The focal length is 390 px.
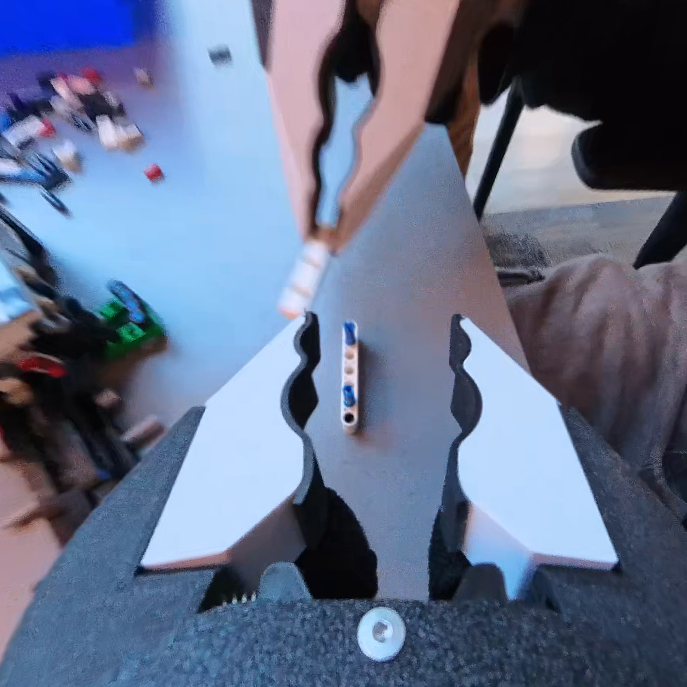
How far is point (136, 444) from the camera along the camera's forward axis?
0.198 metres

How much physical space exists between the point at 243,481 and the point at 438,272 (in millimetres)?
189

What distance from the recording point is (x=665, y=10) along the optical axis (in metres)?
0.231

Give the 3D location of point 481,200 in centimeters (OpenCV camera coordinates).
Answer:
(29.6, -29.6, 80.6)

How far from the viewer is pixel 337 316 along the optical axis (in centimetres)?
22.4

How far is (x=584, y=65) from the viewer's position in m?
0.253

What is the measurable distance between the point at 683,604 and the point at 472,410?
51mm

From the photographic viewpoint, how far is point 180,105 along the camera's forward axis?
0.310m

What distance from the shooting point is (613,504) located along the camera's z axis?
0.209 ft

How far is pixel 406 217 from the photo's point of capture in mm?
255

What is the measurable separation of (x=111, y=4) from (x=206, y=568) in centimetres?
41.0

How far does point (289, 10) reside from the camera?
0.152 metres

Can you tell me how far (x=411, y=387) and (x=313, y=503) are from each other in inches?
5.36

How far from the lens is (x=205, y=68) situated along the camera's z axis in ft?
1.080

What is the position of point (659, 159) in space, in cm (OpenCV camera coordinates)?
(28.2, -16.2, 32.4)

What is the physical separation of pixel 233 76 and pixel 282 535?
1.172 ft

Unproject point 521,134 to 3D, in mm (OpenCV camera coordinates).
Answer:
(650, -745, 1376)
